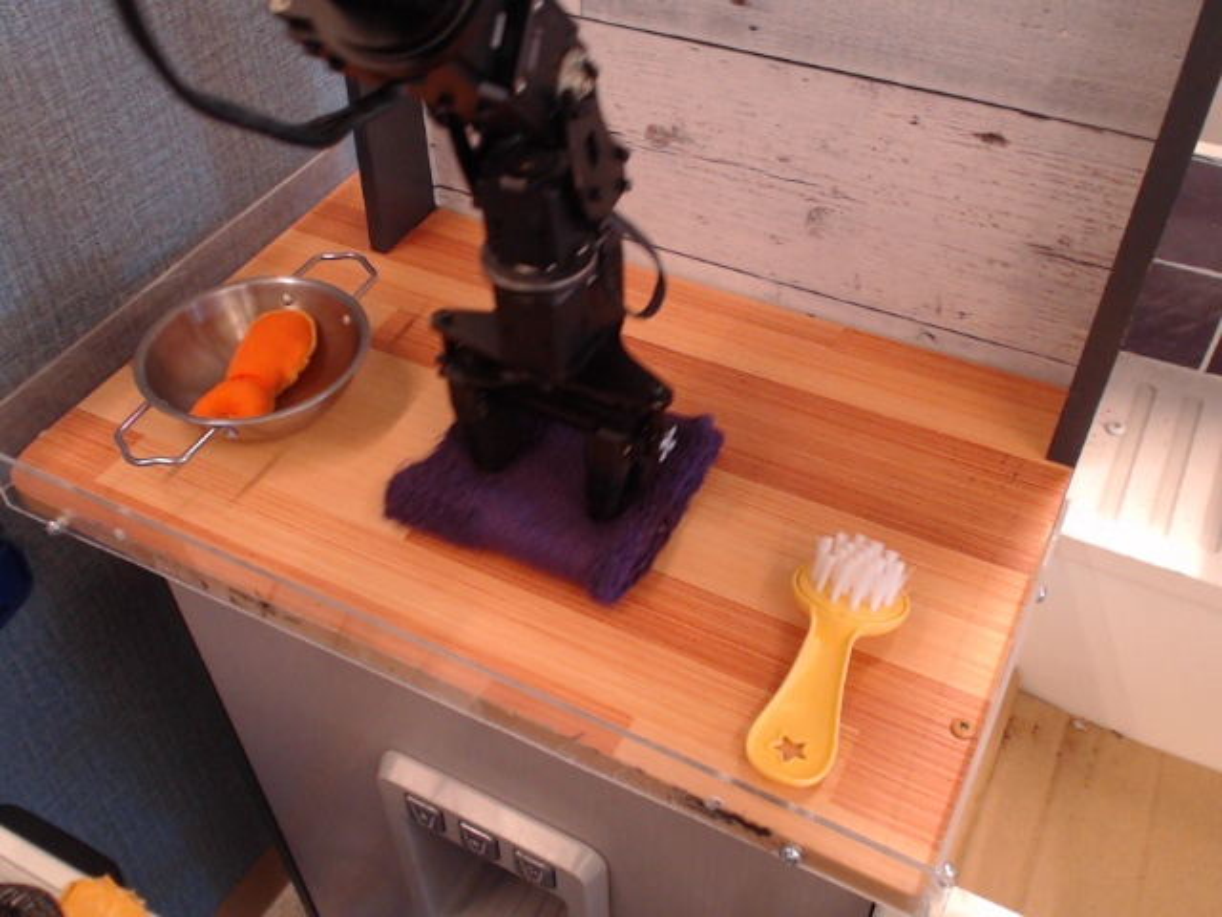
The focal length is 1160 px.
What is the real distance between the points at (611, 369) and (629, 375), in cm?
0.7
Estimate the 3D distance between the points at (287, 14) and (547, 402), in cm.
18.2
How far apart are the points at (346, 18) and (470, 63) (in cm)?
3.6
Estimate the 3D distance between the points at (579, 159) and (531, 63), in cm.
4.4
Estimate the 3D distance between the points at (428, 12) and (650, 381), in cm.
17.6
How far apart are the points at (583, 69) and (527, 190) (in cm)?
4.1
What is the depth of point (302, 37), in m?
0.304
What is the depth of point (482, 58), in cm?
30.8
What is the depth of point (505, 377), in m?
0.452
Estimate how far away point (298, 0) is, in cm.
29.8
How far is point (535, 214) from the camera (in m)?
0.378
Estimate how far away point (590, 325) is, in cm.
42.6
